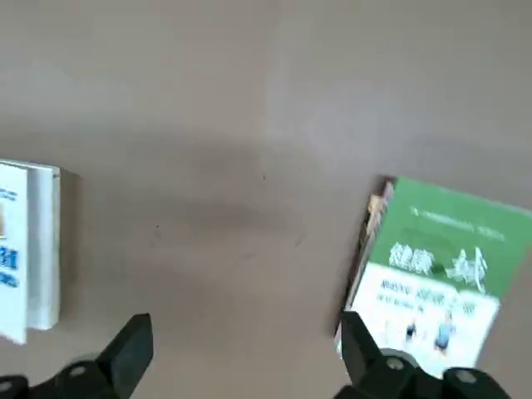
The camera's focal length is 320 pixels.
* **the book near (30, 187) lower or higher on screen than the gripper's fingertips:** higher
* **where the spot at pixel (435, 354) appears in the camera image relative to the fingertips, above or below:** below
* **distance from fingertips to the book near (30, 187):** 41.6 cm
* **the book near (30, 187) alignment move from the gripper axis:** 30.9 cm to the left; 4.1 cm up
